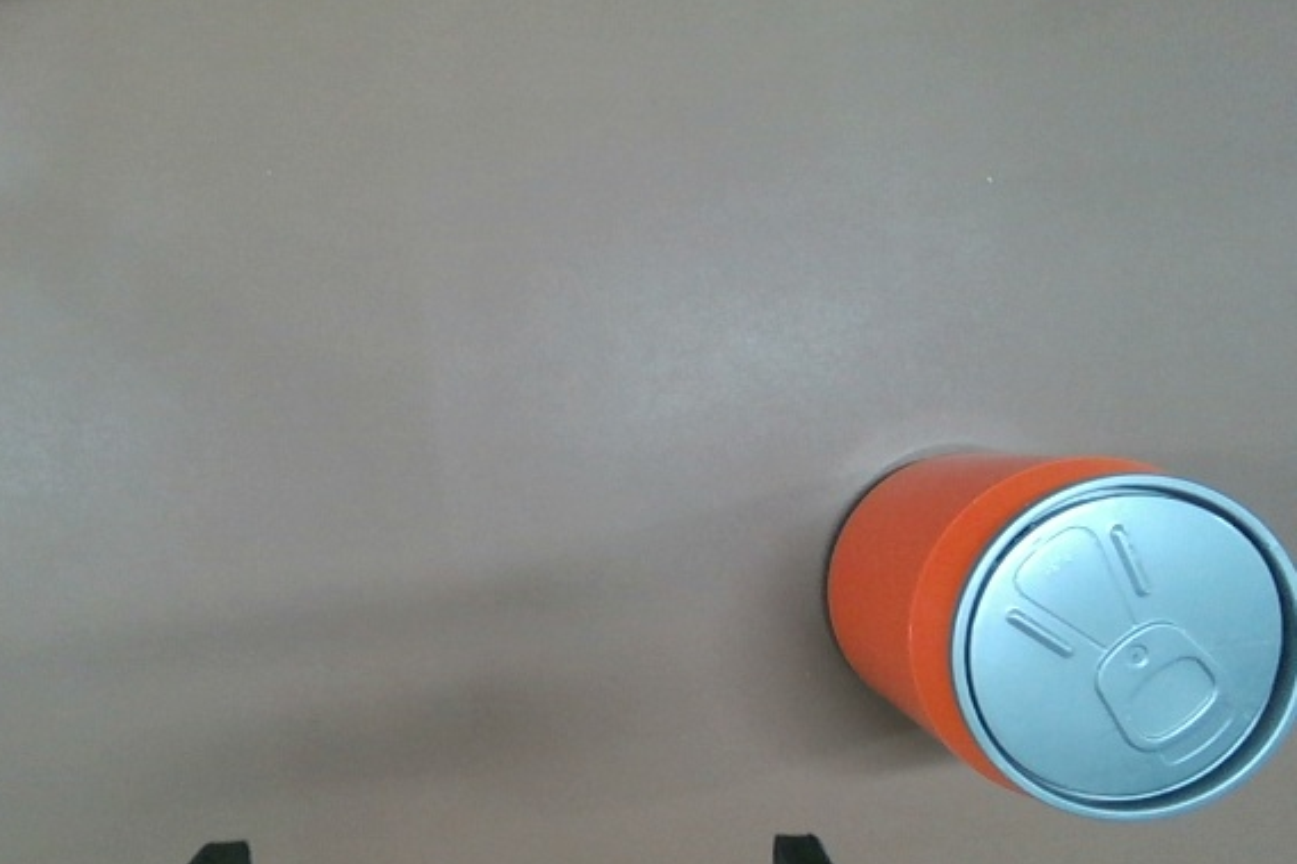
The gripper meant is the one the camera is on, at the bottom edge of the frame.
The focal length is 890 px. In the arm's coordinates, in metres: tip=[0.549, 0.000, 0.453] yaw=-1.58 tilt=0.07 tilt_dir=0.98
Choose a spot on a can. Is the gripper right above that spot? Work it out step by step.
Can: pixel (1081, 618)
Spot straight below the gripper: (591, 564)
Error right in the image: about 0.237 m
Error up in the image: about -0.003 m
Image right, in the arm's axes = (cos(yaw), sin(yaw)) = (cos(-1.58), sin(-1.58)) = (-0.009, -1.000)
Image up, in the arm's axes = (-sin(yaw), cos(yaw)) = (1.000, -0.009)
Move = error right * image right + error up * image up = 0.237 * (-0.009, -1.000) + (-0.003) * (1.000, -0.009) = (-0.005, -0.237) m
Target = tip + move = (0.549, 0.000) + (-0.005, -0.237) = (0.544, -0.237) m
Distance to move = sqrt((-0.005)^2 + (-0.237)^2) = 0.237 m
Lined up (within 0.02 m)? 0.237 >= 0.02, so no
